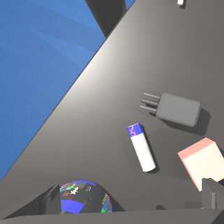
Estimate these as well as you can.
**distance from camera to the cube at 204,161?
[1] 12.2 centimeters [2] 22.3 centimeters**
[2] 22.3 centimeters

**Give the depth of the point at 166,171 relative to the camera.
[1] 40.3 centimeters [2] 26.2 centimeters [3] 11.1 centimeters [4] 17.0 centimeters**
[2] 26.2 centimeters

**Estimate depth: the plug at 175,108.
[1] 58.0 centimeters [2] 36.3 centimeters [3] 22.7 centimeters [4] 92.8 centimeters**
[3] 22.7 centimeters

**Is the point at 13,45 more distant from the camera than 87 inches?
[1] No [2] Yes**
[1] No

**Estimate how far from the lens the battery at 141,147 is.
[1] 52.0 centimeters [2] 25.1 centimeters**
[2] 25.1 centimeters

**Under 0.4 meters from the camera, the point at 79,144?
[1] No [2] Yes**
[2] Yes

